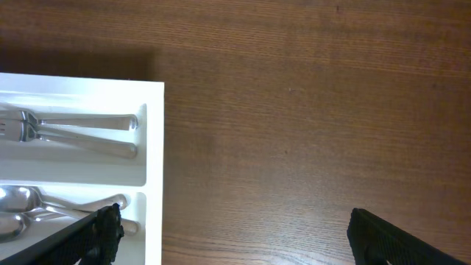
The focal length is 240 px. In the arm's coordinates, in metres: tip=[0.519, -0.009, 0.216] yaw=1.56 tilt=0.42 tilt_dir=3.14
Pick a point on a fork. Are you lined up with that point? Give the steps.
Fork: pixel (17, 131)
Going straight down, the gripper lands at: (234, 157)
Offset right in the image ≈ -0.272 m
Offset up in the image ≈ 0.031 m
Image right, in the arm's axes = (cos(yaw), sin(yaw)) = (cos(1.56), sin(1.56)) = (0.011, 1.000)
Image up, in the arm's axes = (-sin(yaw), cos(yaw)) = (-1.000, 0.011)
Move = offset right * image right + offset up * image up = -0.272 * (0.011, 1.000) + 0.031 * (-1.000, 0.011) = (-0.034, -0.272) m
New position = tip + move = (0.519, -0.009) + (-0.034, -0.272) = (0.485, -0.281) m
Length of the move = sqrt((-0.034)^2 + (-0.272)^2) = 0.274 m
Lined up (within 0.02 m)? 0.274 >= 0.02, so no
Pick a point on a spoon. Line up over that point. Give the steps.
Spoon: pixel (13, 224)
Going straight down, the gripper lands at: (234, 157)
Offset right in the image ≈ -0.280 m
Offset up in the image ≈ -0.087 m
Image right, in the arm's axes = (cos(yaw), sin(yaw)) = (cos(1.56), sin(1.56)) = (0.011, 1.000)
Image up, in the arm's axes = (-sin(yaw), cos(yaw)) = (-1.000, 0.011)
Move = offset right * image right + offset up * image up = -0.280 * (0.011, 1.000) + (-0.087) * (-1.000, 0.011) = (0.084, -0.281) m
New position = tip + move = (0.519, -0.009) + (0.084, -0.281) = (0.603, -0.290) m
Length of the move = sqrt(0.084^2 + (-0.281)^2) = 0.293 m
Lined up already (within 0.02 m)? 0.293 >= 0.02, so no
